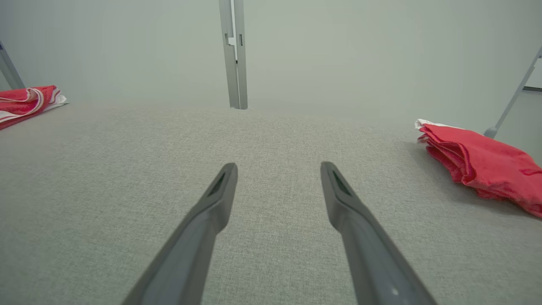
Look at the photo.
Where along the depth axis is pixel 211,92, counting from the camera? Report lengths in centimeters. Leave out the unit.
84

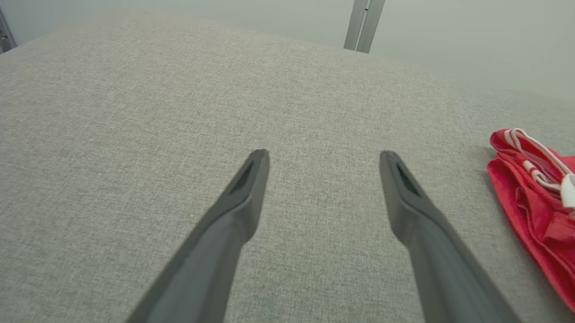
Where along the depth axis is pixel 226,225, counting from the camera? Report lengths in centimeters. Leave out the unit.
8

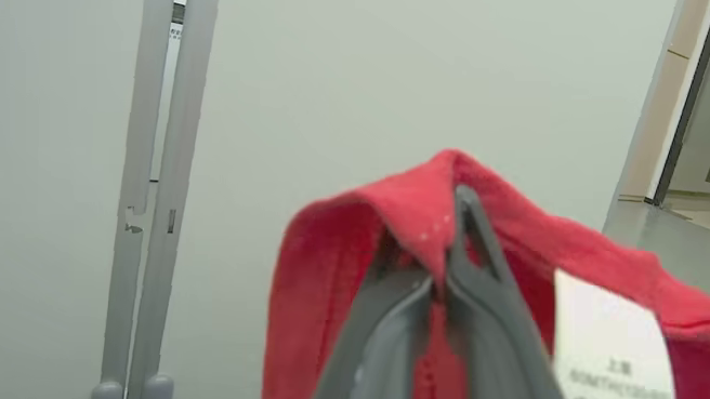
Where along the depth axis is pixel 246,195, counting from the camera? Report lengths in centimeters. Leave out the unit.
80

